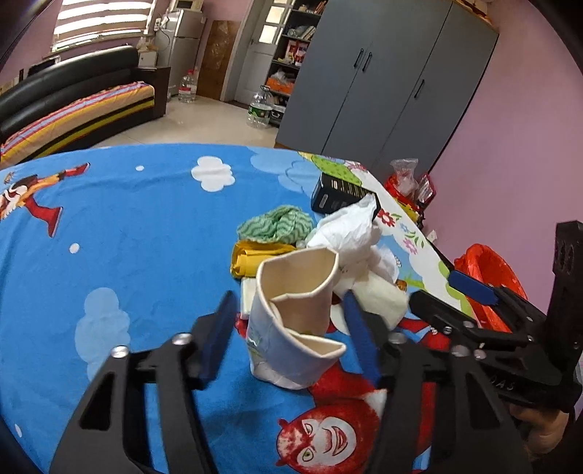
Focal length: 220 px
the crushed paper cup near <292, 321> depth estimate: 4.1 inches.
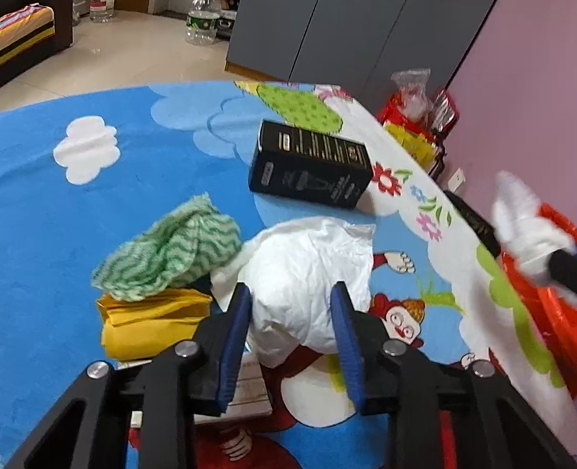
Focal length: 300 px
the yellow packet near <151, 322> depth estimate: 4.6 inches.
